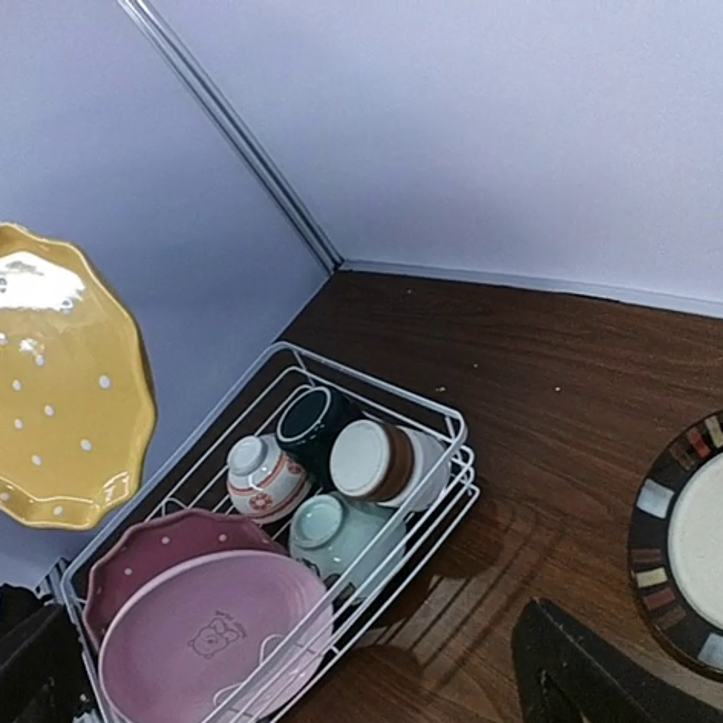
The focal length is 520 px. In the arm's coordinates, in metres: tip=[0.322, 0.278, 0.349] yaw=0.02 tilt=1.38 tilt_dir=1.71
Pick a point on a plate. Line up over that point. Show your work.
Plate: at (45, 429)
Spot straight below the gripper: below the picture
Gap right in the picture ≈ -0.195 m
Gap up in the picture ≈ 0.179 m
Picture right, in the arm's axes = (cos(yaw), sin(yaw)) = (cos(0.02), sin(0.02)) = (1.000, 0.020)
Picture up, in the arm's axes = (-sin(yaw), cos(yaw)) = (-0.020, 1.000)
Move = gap right * picture right + gap up * picture up = -0.195 * (1.000, 0.020) + 0.179 * (-0.020, 1.000) = (-0.199, 0.175) m
New position = tip + move = (0.322, 0.278) + (-0.199, 0.175) = (0.123, 0.453) m
Length of the move = sqrt((-0.199)^2 + 0.175^2) = 0.265 m
Already lined up (within 0.02 m)? 0.265 >= 0.02, so no
